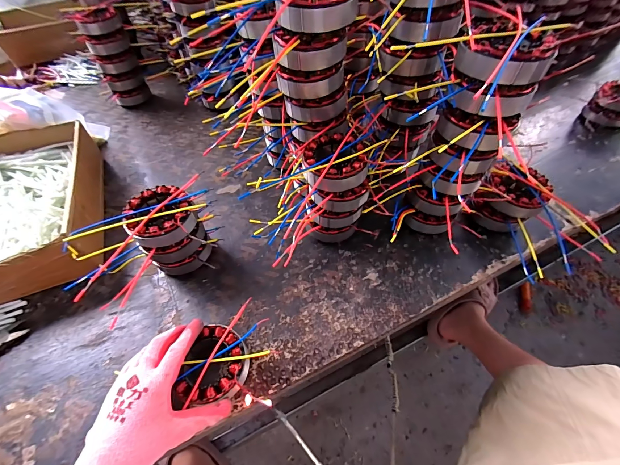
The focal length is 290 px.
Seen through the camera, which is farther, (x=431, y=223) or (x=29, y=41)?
(x=29, y=41)

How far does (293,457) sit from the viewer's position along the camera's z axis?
2.442 ft

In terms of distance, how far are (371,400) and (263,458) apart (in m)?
0.321

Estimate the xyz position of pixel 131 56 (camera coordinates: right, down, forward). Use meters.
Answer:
(-0.419, -0.412, 0.673)

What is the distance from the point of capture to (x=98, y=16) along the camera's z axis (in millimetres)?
590

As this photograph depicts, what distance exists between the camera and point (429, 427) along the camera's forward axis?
2.503 ft

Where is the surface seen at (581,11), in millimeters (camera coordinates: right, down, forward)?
(683, -555, 728)

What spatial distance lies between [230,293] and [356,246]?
0.681 feet

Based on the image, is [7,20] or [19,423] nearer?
[19,423]

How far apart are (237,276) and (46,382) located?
0.853ft

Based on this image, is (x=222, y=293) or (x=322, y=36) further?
(x=222, y=293)

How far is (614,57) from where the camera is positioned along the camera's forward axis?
2.893 feet

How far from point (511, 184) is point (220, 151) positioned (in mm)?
554

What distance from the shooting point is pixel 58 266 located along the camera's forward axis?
0.387 metres

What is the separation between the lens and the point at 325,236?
448mm

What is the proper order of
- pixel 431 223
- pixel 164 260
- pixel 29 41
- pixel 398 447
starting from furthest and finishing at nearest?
pixel 29 41, pixel 398 447, pixel 431 223, pixel 164 260

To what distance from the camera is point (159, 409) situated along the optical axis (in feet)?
0.906

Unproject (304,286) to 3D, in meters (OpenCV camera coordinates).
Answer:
(-0.008, 0.080, 0.425)

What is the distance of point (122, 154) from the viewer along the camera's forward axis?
61.9 centimetres

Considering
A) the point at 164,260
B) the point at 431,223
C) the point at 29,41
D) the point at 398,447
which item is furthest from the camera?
the point at 29,41

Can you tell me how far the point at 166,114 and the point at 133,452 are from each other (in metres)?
0.694

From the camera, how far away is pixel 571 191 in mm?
514

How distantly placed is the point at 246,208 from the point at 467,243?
0.374 m
